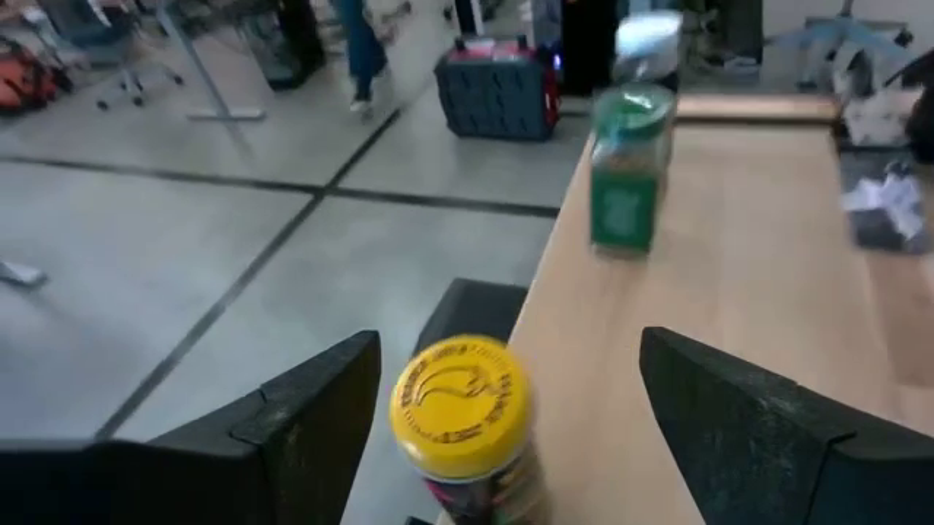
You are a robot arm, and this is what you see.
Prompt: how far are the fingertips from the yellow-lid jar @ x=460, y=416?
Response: roughly 5.0 cm

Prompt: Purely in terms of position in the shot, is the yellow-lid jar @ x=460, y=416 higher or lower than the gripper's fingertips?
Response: lower

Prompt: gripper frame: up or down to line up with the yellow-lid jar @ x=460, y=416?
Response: down

